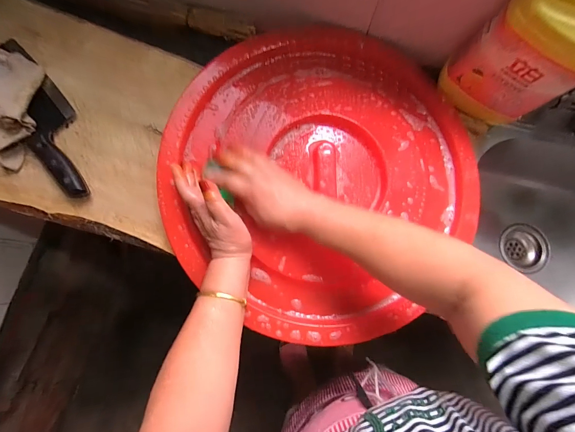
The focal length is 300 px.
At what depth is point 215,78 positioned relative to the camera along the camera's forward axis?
0.45 metres

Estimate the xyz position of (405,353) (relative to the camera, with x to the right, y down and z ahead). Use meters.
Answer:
(0.579, 0.671, 1.444)

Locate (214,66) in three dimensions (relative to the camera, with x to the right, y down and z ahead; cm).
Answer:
(-11.2, -23.0, 45.5)

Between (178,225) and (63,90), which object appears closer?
(178,225)

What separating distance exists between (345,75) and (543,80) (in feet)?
0.90

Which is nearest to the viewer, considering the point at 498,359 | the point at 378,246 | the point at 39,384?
the point at 498,359

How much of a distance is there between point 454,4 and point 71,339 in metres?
1.56

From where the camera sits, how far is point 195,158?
44.6cm

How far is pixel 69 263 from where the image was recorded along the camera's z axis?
1069mm

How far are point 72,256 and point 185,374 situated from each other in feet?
3.42

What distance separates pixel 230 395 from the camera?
1.012 ft

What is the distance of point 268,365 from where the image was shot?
124.8 cm

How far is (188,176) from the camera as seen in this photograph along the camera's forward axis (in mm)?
407

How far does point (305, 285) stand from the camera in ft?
1.43

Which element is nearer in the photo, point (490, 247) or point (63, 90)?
point (63, 90)

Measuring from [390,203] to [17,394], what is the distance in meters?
1.19

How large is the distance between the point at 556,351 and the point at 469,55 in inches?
16.51

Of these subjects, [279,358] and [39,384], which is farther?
[279,358]

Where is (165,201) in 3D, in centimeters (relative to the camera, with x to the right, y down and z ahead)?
(-17.1, -2.0, 41.4)

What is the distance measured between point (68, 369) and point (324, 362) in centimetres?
103.0

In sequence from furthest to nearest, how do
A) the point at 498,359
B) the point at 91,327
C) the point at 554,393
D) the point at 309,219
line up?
the point at 91,327
the point at 309,219
the point at 498,359
the point at 554,393

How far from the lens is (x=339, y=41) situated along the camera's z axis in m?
0.50

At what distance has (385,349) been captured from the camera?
4.869ft
